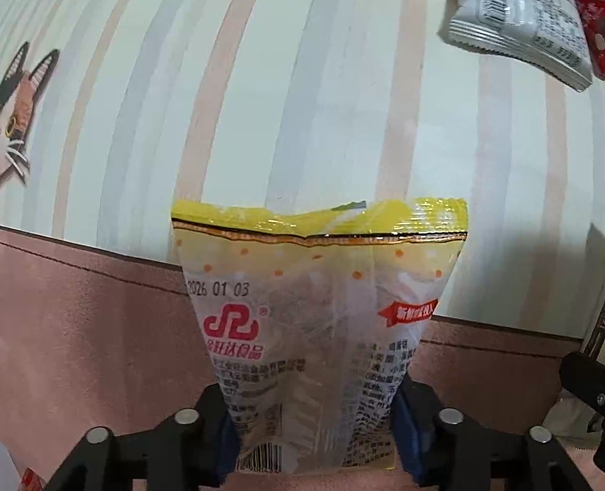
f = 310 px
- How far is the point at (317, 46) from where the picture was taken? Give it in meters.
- 0.102 m
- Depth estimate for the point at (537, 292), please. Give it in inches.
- 3.9 in
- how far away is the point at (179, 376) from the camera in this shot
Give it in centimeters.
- 11.4 cm
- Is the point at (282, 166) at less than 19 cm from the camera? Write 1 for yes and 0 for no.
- 1
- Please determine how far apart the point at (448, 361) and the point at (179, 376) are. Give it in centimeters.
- 10.8 cm
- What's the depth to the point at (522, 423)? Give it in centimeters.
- 10.4 cm
